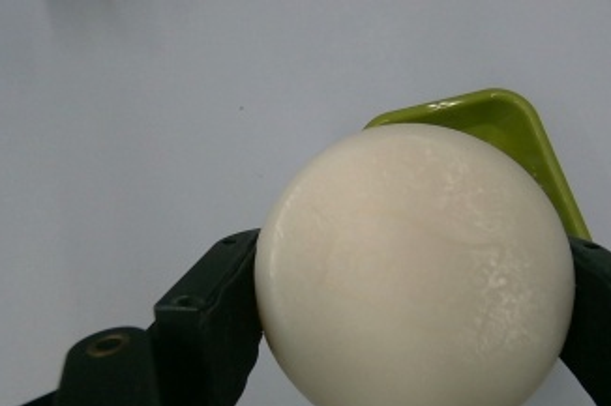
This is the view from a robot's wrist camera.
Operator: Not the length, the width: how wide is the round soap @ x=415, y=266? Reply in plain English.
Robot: The physical width of the round soap @ x=415, y=266 comes out to 5.9 centimetres.
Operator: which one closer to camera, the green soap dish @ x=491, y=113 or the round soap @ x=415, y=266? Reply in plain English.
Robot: Between the green soap dish @ x=491, y=113 and the round soap @ x=415, y=266, the lens is nearest to the round soap.
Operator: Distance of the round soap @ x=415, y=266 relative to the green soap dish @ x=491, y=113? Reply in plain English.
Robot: The real-world distance between the green soap dish @ x=491, y=113 and the round soap @ x=415, y=266 is approximately 16.4 centimetres.
